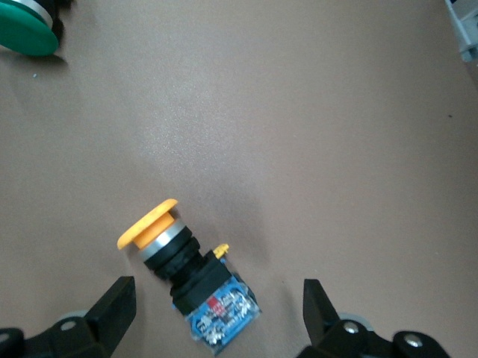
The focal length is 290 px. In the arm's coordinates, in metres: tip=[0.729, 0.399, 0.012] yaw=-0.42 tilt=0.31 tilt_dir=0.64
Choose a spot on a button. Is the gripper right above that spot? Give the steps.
Button: at (183, 271)
Spot straight below the gripper: (221, 285)
Offset right in the image ≈ -0.021 m
Offset up in the image ≈ 0.010 m
Image right, in the arm's axes = (cos(yaw), sin(yaw)) = (cos(-0.42), sin(-0.42)) = (0.913, -0.408)
Image up, in the arm's axes = (-sin(yaw), cos(yaw)) = (0.408, 0.913)
Move = offset right * image right + offset up * image up = -0.021 * (0.913, -0.408) + 0.010 * (0.408, 0.913) = (-0.015, 0.018) m
Target = tip + move = (0.729, 0.399) + (-0.015, 0.018) = (0.714, 0.417) m
Length of the move = sqrt((-0.015)^2 + 0.018^2) = 0.023 m
Lined up (within 0.02 m)? 0.023 >= 0.02, so no
